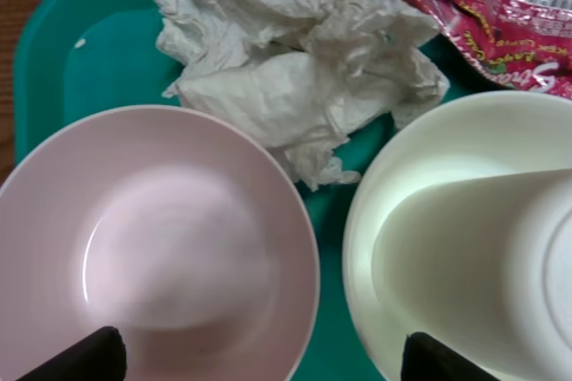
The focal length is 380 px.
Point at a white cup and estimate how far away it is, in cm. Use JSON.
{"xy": [506, 261], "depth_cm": 9.0}
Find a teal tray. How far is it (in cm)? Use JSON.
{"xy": [97, 77], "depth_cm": 18.6}
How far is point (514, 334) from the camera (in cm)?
9.0
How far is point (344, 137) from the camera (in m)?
0.13
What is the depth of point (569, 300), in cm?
8.6
